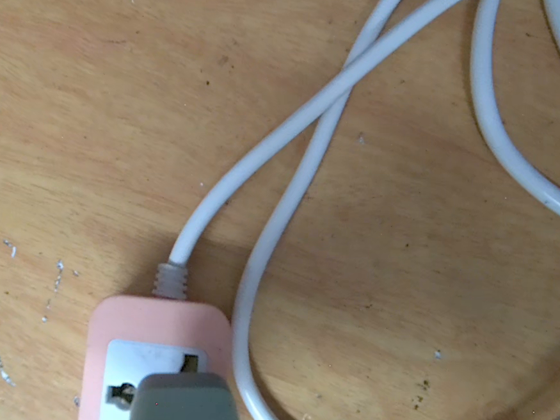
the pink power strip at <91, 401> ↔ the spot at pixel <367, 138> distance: 14.2 cm
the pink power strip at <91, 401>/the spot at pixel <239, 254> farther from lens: the spot at pixel <239, 254>
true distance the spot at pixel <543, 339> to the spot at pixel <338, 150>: 10.1 cm
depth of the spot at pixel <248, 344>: 16.5 cm
